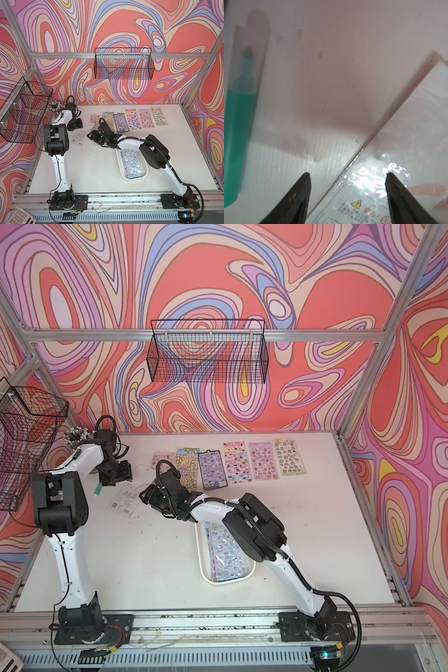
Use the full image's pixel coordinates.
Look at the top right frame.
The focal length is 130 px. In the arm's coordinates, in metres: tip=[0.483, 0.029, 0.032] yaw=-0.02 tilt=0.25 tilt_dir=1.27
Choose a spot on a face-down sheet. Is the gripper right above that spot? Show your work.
Face-down sheet: at (429, 126)
Spot straight below the gripper: (345, 165)
Error right in the picture: about 0.071 m
Error up in the picture: about 0.034 m
Picture right, in the arm's axes = (cos(yaw), sin(yaw)) = (cos(-0.02), sin(-0.02)) = (1.000, -0.020)
Picture up, in the arm's axes = (-sin(yaw), cos(yaw)) = (0.020, 1.000)
Move = error right * picture right + error up * picture up = 0.071 * (1.000, -0.020) + 0.034 * (0.020, 1.000) = (0.072, 0.033) m
Target = tip + move = (0.483, 0.029) + (0.072, 0.033) = (0.555, 0.062) m
Distance to move = sqrt(0.072^2 + 0.033^2) = 0.079 m
Lined up (within 0.02 m)? 0.079 >= 0.02, so no
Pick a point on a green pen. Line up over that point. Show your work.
Green pen: at (233, 135)
Spot straight below the gripper: (345, 165)
Error right in the picture: about -0.081 m
Error up in the picture: about 0.034 m
Picture right, in the arm's axes = (cos(yaw), sin(yaw)) = (cos(-0.02), sin(-0.02)) = (1.000, -0.020)
Picture up, in the arm's axes = (-sin(yaw), cos(yaw)) = (0.020, 1.000)
Move = error right * picture right + error up * picture up = -0.081 * (1.000, -0.020) + 0.034 * (0.020, 1.000) = (-0.080, 0.036) m
Target = tip + move = (0.483, 0.029) + (-0.080, 0.036) = (0.403, 0.065) m
Distance to move = sqrt((-0.080)^2 + 0.036^2) = 0.088 m
Lined up before moving (within 0.02 m)? 0.088 >= 0.02, so no
